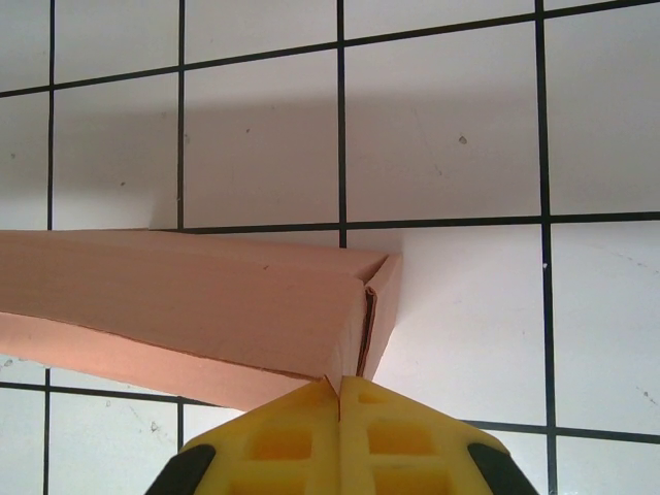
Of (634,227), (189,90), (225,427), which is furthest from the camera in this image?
(189,90)

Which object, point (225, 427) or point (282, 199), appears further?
point (282, 199)

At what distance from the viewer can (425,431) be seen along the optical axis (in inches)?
2.69

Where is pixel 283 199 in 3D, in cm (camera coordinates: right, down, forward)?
(-2.6, -2.9, 22.8)

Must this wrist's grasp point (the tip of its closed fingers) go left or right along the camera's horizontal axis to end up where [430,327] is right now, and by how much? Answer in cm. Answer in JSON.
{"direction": "right", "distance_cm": 4.9}

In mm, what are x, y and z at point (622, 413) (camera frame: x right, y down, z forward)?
(133, 74, 184)

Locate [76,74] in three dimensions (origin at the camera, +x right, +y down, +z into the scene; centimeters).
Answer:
(-16.7, -11.7, 26.7)

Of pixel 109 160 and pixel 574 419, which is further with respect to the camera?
pixel 109 160

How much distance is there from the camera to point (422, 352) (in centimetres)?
20.7

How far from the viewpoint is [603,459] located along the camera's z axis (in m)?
0.18

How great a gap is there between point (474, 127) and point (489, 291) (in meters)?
0.08

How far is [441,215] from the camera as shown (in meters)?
0.21

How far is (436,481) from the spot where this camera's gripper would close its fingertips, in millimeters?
38

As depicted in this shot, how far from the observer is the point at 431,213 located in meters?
0.21

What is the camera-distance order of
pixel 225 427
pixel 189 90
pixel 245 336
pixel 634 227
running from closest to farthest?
pixel 225 427 → pixel 245 336 → pixel 634 227 → pixel 189 90

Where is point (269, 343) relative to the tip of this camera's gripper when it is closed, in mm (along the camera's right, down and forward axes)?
(-16, -13, 1)

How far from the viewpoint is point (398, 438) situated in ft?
0.23

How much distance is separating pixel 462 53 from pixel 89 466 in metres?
0.33

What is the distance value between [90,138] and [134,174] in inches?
1.70

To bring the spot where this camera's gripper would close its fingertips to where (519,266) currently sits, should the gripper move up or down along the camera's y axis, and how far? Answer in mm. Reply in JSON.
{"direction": "up", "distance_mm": 27}

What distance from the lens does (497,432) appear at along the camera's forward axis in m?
0.20

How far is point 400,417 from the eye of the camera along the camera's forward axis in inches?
2.81

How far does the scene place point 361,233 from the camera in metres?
0.22

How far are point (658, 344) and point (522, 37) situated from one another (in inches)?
6.21

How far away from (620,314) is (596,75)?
11.2cm

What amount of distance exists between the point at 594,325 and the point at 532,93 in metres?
0.12
